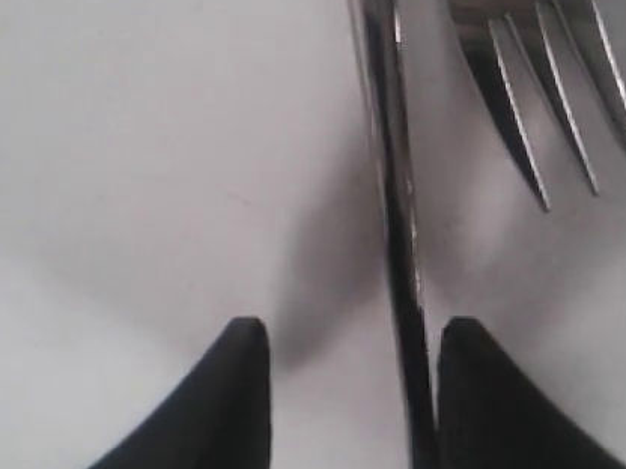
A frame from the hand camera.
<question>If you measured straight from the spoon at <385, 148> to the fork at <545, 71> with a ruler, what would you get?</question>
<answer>0.030 metres</answer>
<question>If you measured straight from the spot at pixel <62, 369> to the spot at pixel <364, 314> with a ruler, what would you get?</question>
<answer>0.052 metres</answer>
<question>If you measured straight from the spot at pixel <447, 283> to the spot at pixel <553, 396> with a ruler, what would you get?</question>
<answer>0.028 metres</answer>
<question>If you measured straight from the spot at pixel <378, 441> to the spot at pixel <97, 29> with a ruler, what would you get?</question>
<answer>0.085 metres</answer>
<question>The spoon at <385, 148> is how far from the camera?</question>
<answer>0.123 metres</answer>
